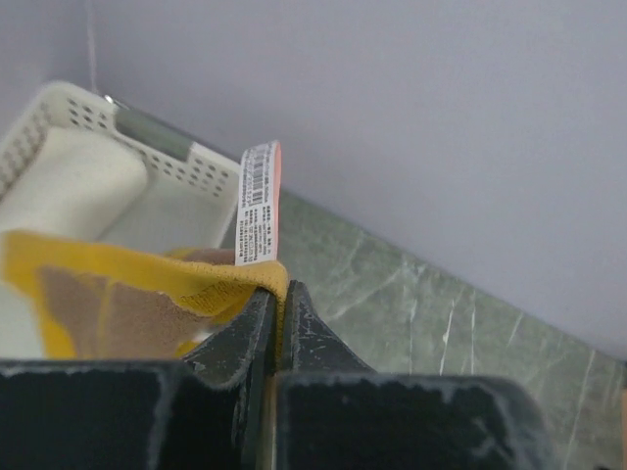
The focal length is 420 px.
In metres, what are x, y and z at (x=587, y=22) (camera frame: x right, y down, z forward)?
(0.182, -0.142, 0.284)

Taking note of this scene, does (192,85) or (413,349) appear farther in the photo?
(413,349)

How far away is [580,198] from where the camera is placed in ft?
1.377

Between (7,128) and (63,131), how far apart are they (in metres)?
0.056

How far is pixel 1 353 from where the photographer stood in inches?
14.84

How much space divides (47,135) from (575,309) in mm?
699

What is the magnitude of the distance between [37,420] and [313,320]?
0.074 meters

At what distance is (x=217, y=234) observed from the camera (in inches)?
18.73

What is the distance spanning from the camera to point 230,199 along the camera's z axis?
1.579 feet

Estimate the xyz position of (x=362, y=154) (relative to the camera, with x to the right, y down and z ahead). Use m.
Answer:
(0.053, -0.088, 0.463)

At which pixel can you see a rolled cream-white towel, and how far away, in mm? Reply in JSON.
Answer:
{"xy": [71, 186], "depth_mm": 383}

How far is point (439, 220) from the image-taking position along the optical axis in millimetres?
520

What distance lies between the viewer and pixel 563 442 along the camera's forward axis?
1.938 ft

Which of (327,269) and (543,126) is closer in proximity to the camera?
(543,126)

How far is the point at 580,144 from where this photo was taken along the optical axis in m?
0.367

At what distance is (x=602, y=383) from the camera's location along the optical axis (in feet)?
2.145

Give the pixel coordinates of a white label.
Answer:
(259, 204)

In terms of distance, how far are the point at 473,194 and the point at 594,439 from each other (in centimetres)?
43.7

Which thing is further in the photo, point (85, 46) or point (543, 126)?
point (85, 46)
